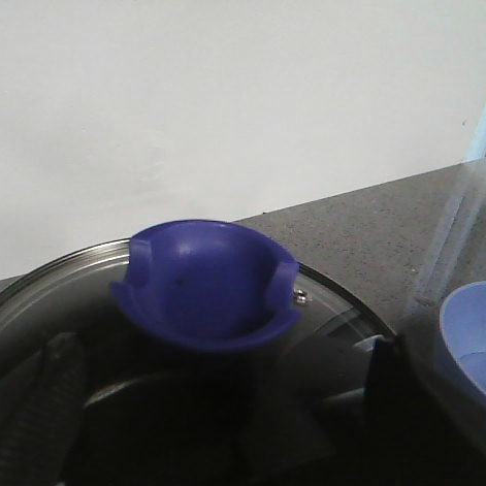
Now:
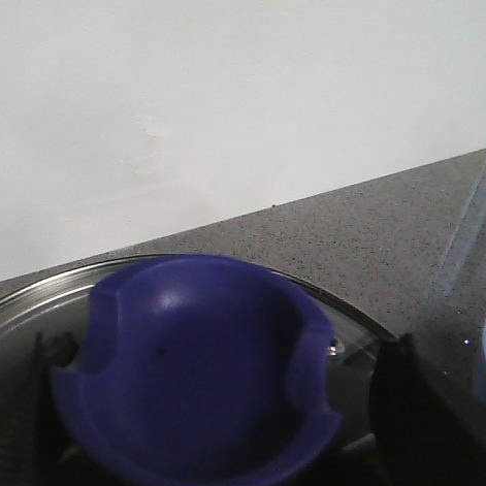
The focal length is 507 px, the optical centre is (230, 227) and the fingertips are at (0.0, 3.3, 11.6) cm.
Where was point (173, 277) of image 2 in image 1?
[187, 234]
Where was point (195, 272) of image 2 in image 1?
[202, 232]
